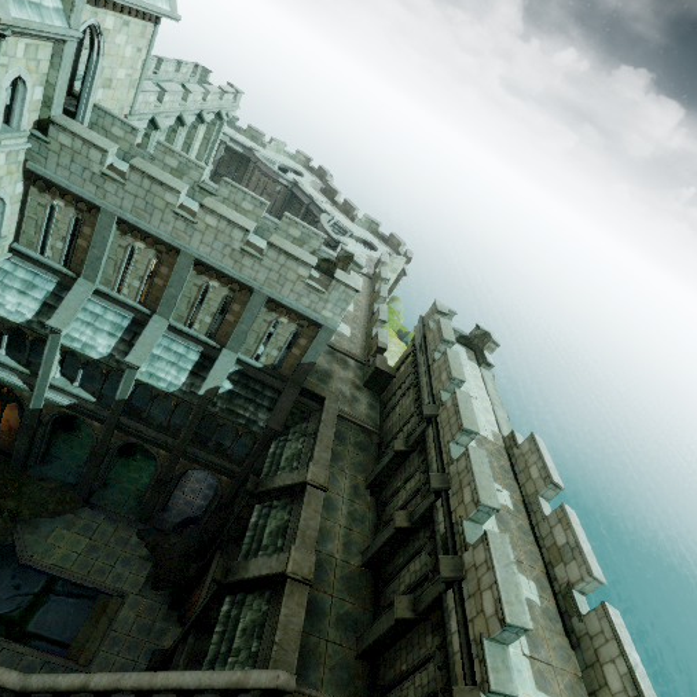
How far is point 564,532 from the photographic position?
13.1 metres

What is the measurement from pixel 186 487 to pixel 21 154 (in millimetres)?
18335

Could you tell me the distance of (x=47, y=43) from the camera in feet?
47.4

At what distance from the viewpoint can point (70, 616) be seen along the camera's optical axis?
19.9 m

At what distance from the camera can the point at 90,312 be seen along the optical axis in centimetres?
1915

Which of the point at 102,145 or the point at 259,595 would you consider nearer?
the point at 259,595

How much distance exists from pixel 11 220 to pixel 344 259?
1333 cm

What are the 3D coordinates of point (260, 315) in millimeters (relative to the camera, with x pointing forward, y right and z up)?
(19123, -3737, 1464)

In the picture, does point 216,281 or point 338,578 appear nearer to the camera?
point 338,578

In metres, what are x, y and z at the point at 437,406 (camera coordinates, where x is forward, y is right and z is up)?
(16.91, 3.49, -2.19)

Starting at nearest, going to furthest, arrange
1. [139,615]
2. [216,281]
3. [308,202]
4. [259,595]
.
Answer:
[259,595], [216,281], [139,615], [308,202]

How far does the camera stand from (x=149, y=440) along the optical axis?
21270 millimetres

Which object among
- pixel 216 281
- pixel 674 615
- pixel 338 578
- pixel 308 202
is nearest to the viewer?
pixel 338 578

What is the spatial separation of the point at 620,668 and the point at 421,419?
9760 millimetres

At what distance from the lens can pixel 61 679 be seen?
1177 centimetres

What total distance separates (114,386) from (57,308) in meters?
5.20

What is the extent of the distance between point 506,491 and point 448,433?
111 inches

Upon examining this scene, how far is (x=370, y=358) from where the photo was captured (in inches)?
1014

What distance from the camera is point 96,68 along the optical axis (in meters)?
17.3

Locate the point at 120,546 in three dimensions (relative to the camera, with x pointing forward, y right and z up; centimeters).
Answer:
(2262, -1111, -964)

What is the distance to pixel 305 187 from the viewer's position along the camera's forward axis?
1948 inches

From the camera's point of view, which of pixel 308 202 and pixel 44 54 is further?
pixel 308 202

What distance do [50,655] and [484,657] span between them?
59.6ft
